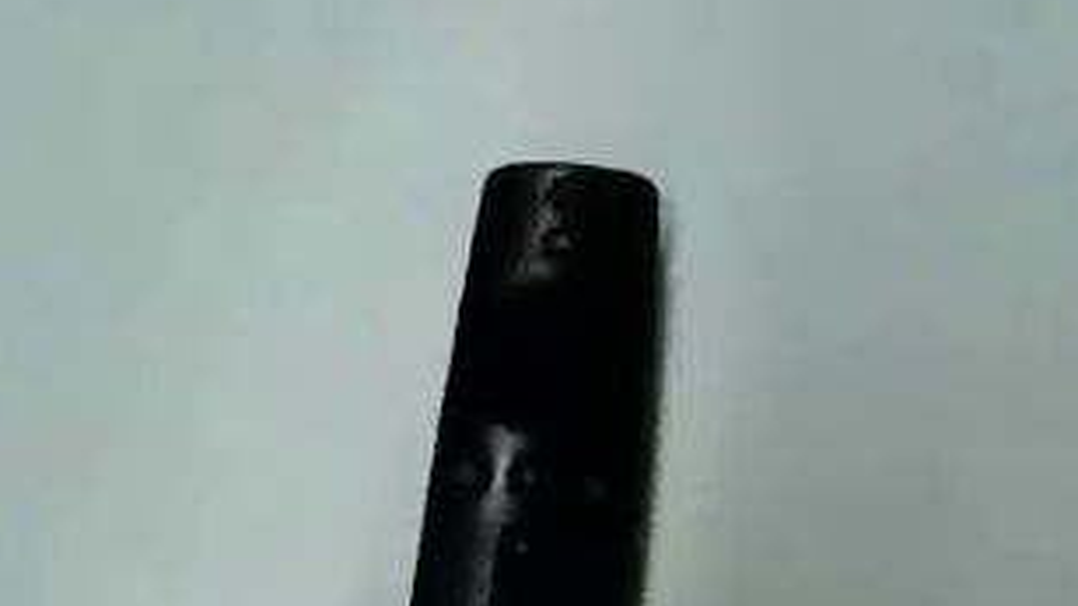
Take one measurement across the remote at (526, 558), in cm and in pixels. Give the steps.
Actual size ≈ 4.1 cm
Opposite edges: (421, 544), (646, 576)
Apparent size = √((646 − 421)² + (576 − 544)²) = 227 px
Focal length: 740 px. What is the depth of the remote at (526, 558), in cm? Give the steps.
Depth = focal length × actual size / apparent size = 740 × 4.1 / 227 = 13.4 cm
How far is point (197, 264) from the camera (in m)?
0.16
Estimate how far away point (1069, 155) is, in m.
0.18
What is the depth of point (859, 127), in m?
0.18
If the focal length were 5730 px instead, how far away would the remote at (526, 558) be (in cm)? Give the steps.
Depth = focal length × actual size / apparent size = 5730 × 4.1 / 227 = 103.5 cm
